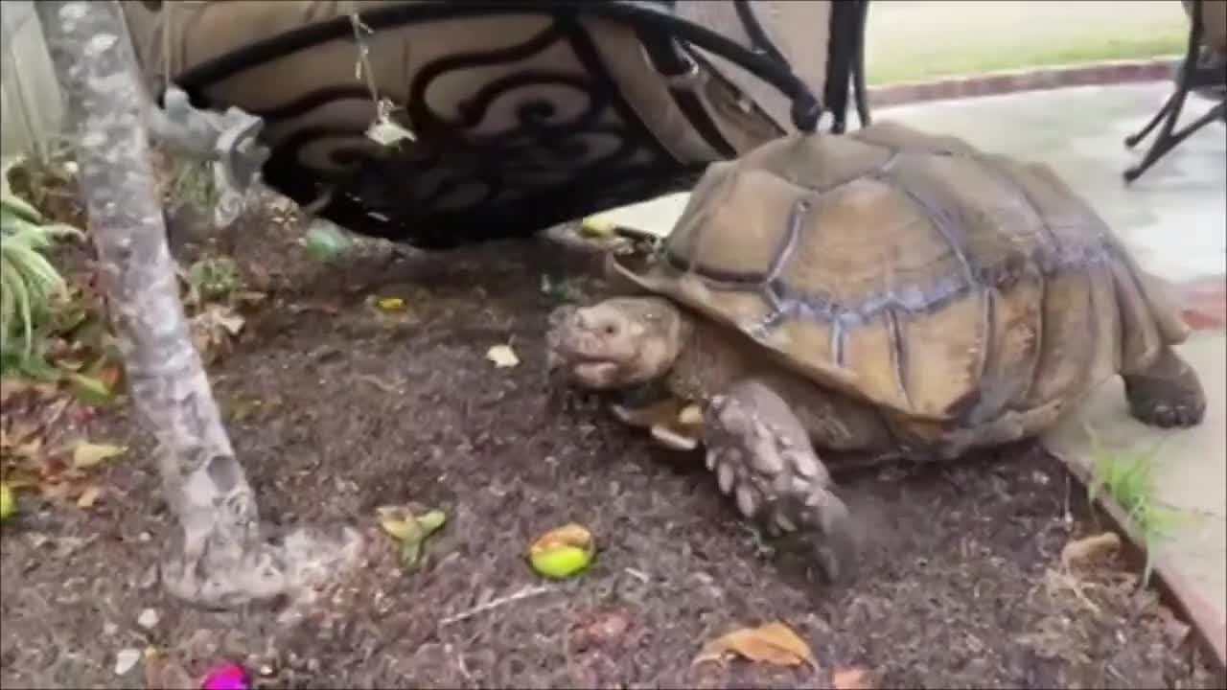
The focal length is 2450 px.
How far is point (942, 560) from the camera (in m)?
2.372
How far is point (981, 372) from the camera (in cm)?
241.7
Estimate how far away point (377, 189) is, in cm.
300.6
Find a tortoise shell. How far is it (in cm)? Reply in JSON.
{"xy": [913, 270], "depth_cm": 240.6}
